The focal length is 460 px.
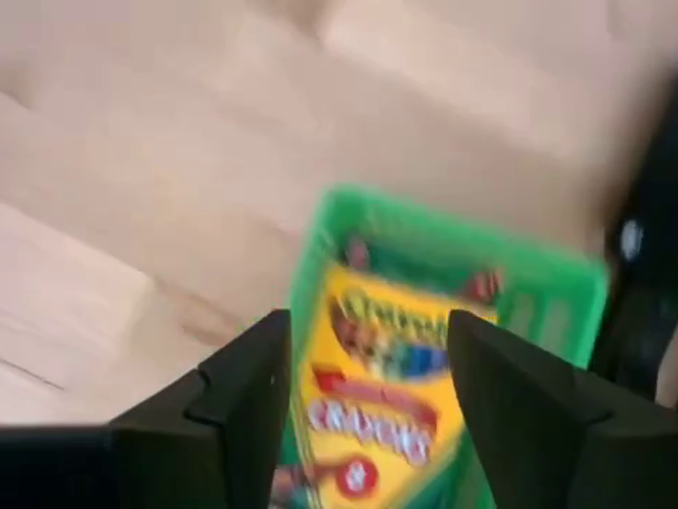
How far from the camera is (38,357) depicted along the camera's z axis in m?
0.220

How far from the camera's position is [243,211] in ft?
0.750

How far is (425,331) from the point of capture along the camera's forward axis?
18.8 cm

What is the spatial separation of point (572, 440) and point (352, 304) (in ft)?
0.421

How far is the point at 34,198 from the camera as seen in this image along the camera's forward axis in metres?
0.222

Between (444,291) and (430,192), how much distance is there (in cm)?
6.4

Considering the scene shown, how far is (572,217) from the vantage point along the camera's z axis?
23.9cm

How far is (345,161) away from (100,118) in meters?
0.124

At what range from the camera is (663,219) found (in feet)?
0.691

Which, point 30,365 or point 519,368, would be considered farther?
point 30,365

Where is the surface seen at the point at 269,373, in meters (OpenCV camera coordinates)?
(-0.012, 0.020, 0.078)

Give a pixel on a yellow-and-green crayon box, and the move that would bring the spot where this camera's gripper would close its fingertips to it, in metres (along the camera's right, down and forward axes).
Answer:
(376, 382), offset (0.006, 0.034, 0.077)

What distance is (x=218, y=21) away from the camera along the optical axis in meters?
0.230

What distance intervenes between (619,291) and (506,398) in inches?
6.95

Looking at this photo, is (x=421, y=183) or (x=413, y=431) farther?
(x=421, y=183)

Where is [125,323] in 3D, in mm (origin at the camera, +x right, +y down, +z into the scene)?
(-105, 34, 223)

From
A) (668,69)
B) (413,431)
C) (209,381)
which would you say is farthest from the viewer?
(668,69)

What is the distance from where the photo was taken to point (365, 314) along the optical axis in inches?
7.37

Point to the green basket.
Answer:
(547,283)
